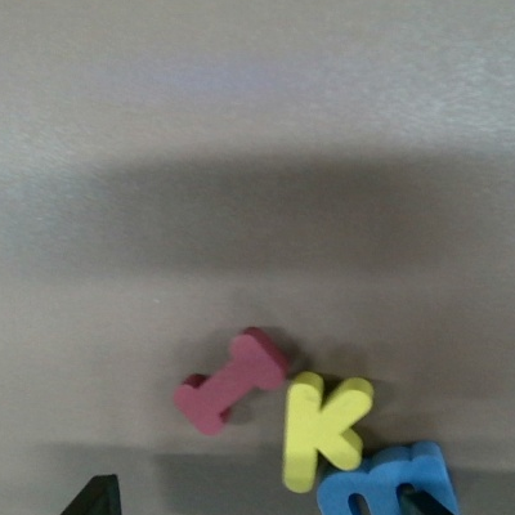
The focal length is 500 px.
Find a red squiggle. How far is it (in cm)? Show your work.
Position in the image: (231, 381)
Endpoints: (189, 420), (276, 345)
Span in the image = sqrt((276 - 189)^2 + (420 - 345)^2) = 115 px
Physical span: about 3.2 cm
Distance from the camera = focal length * physical span / span in the image = 500 * 3.2 / 115 = 13.9 cm
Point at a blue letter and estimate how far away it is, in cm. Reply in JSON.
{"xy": [384, 493], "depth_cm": 13.5}
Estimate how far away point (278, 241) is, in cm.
12.9
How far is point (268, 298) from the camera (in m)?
0.133
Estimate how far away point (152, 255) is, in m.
0.136
